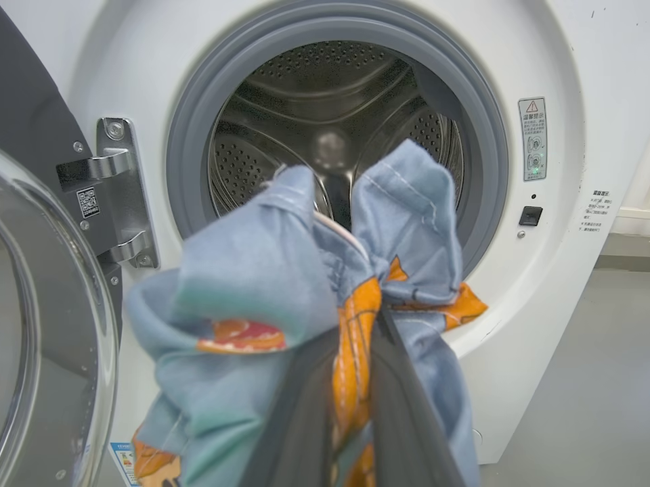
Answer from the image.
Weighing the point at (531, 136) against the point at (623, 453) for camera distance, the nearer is the point at (531, 136).
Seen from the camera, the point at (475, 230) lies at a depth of 33.7 centimetres.
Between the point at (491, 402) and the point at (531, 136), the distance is 35.3 centimetres.
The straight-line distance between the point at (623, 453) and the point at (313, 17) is 83.4 centimetres.
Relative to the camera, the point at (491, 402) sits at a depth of 44.0 centimetres.
